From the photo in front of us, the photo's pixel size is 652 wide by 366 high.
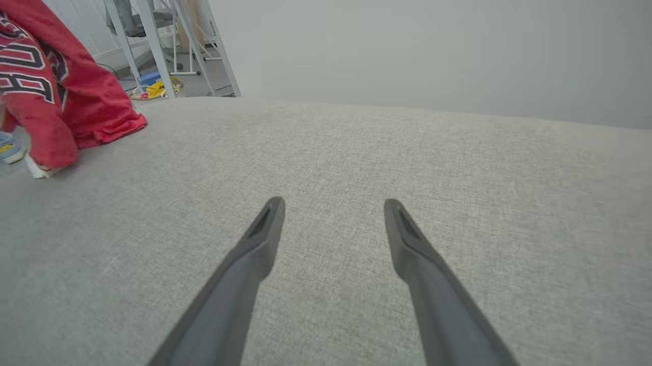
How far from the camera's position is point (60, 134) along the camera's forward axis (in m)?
0.296

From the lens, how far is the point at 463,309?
6.2 cm

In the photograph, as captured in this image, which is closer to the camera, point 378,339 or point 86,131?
point 378,339

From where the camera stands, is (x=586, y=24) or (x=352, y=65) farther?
(x=352, y=65)

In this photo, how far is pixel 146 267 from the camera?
175mm

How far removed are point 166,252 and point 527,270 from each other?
9.21 inches

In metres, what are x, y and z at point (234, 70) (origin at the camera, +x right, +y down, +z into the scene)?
(-0.271, -0.331, 0.737)

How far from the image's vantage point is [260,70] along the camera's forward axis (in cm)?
68.7

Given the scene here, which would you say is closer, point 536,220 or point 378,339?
point 378,339

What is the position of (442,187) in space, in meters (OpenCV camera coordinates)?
(0.090, 0.005, 0.191)

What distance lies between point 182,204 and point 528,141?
0.325m

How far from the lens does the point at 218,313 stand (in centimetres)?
5.9

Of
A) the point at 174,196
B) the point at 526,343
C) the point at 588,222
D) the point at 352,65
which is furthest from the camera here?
the point at 352,65

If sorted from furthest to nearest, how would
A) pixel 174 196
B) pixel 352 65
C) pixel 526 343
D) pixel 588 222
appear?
1. pixel 352 65
2. pixel 174 196
3. pixel 588 222
4. pixel 526 343

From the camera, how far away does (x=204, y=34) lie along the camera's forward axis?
104.53 inches

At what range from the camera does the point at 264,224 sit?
91 mm

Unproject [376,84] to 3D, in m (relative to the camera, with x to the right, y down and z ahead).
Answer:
(0.114, -0.216, 0.551)

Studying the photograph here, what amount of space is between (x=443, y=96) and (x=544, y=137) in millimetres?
298

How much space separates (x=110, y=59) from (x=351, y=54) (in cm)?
311.8

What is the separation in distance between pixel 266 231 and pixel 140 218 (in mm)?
192

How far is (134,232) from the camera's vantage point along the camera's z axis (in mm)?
202

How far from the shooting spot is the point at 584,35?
0.349 m

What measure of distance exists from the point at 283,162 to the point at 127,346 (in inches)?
6.78
